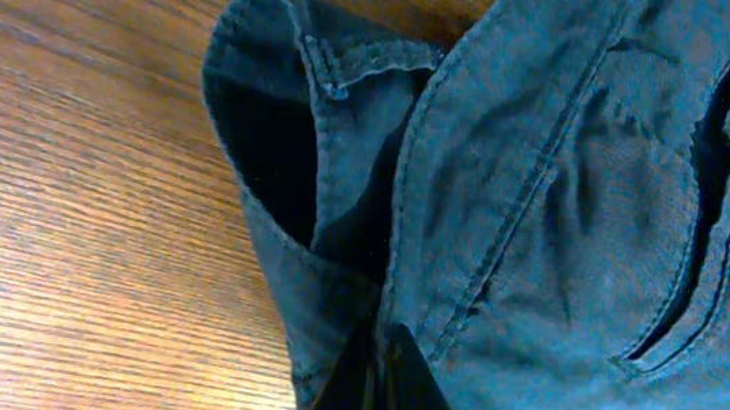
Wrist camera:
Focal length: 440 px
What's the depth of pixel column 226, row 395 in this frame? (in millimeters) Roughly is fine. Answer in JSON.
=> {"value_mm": 132}
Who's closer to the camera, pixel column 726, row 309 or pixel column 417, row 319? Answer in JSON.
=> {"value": "pixel column 417, row 319"}
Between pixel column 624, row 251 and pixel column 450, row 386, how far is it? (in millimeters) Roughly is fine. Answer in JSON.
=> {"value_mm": 79}
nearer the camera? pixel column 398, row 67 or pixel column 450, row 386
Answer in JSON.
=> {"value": "pixel column 398, row 67"}
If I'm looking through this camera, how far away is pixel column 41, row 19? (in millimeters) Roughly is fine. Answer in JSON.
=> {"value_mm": 103}
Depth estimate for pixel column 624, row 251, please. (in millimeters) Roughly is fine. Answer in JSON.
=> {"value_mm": 154}
